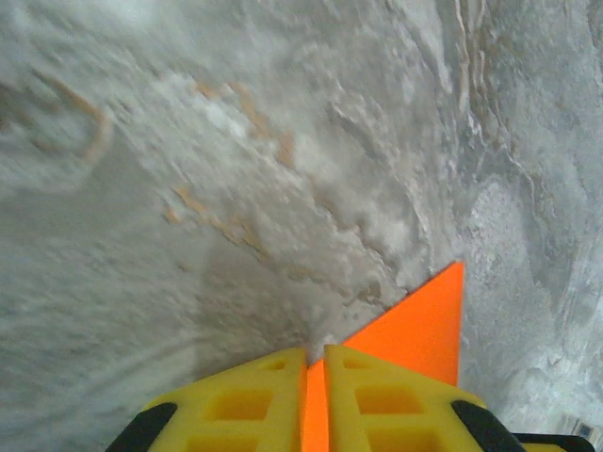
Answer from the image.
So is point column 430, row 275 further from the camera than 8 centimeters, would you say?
yep
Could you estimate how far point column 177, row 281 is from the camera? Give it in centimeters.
Depth: 6.8 centimeters.
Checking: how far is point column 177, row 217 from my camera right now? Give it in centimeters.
About 6.6 centimeters from the camera.
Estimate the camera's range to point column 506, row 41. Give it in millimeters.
It's 127 millimeters away.
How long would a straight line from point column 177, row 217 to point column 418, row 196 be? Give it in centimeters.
Estimated: 7.4 centimeters.
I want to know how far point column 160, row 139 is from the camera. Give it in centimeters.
It's about 6.1 centimeters away.
